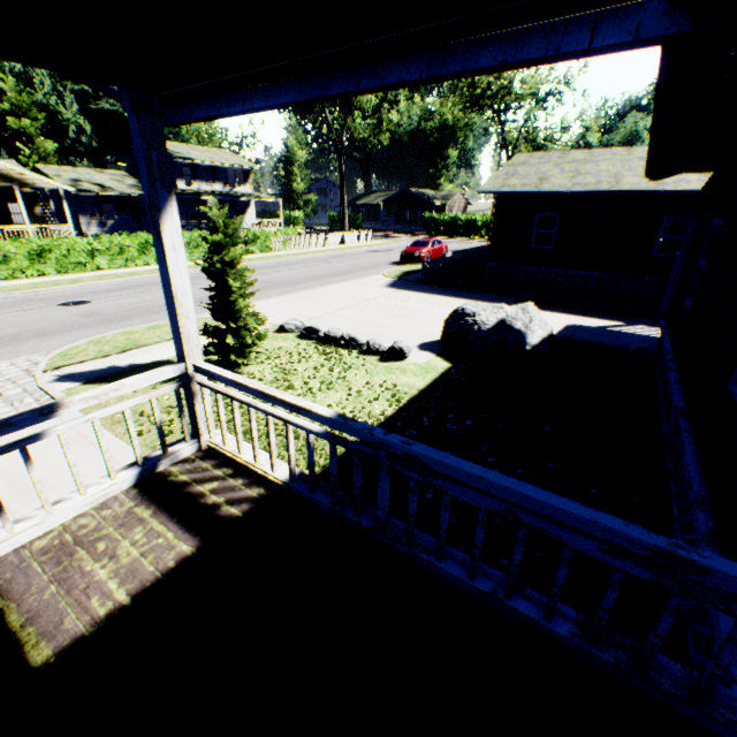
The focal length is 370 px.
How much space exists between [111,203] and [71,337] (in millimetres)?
32947

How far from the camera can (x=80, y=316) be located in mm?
12852

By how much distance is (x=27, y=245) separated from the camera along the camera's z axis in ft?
60.6

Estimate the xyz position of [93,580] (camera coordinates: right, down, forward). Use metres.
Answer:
(-2.08, 1.61, 2.80)

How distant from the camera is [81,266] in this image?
20031 millimetres

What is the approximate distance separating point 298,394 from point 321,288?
1101 centimetres

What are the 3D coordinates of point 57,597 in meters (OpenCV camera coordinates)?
(-2.26, 1.66, 2.68)

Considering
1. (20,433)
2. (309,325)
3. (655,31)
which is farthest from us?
(309,325)

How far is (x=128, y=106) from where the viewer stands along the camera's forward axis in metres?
3.03

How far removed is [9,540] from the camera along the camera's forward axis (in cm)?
302

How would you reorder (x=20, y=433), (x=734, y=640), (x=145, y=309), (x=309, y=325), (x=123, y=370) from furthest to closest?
(x=145, y=309) > (x=309, y=325) > (x=123, y=370) > (x=20, y=433) > (x=734, y=640)

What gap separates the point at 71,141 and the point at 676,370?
70046mm

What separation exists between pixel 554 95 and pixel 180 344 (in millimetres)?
70053

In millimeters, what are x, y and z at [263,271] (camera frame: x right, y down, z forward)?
(-6416, -5925, 22438)

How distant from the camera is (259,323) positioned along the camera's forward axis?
873 cm

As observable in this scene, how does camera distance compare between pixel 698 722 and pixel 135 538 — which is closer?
pixel 698 722

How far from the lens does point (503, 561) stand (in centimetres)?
409

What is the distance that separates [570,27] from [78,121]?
65.1 meters

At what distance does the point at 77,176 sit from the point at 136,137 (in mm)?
43699

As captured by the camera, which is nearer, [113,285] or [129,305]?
[129,305]

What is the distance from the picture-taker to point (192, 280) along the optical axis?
1931cm

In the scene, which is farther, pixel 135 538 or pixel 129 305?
pixel 129 305

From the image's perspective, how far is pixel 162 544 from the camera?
311 centimetres
